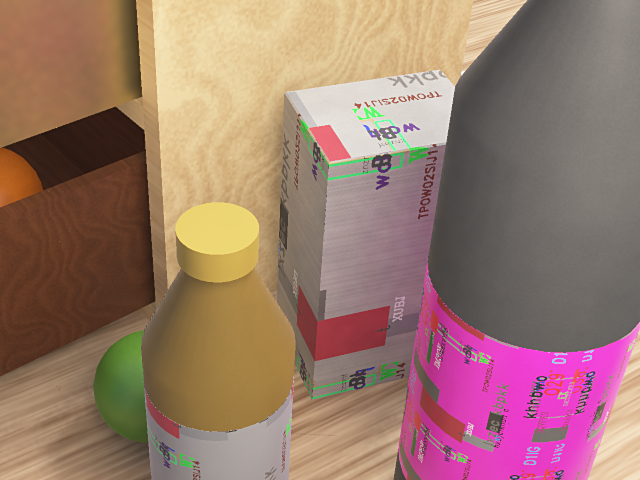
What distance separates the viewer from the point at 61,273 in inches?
21.16

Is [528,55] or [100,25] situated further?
[100,25]

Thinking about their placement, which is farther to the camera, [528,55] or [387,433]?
[387,433]

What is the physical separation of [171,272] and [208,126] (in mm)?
87

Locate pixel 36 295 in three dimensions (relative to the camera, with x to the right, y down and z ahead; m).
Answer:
(-0.146, 0.028, 0.534)

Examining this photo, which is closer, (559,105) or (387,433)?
(559,105)

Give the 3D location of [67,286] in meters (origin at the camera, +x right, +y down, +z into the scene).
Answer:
(-0.132, 0.024, 0.545)

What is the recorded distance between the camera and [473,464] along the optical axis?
43.1cm

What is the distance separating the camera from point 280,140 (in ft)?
1.841

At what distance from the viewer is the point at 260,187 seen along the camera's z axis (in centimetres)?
57.1

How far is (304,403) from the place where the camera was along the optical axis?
562 mm

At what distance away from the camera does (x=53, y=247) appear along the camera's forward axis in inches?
20.65

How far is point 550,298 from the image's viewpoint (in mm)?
367

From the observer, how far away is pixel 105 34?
1.564 feet

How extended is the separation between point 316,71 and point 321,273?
11.5cm

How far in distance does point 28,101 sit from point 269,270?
19.7 centimetres

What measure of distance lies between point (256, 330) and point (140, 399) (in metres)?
0.136
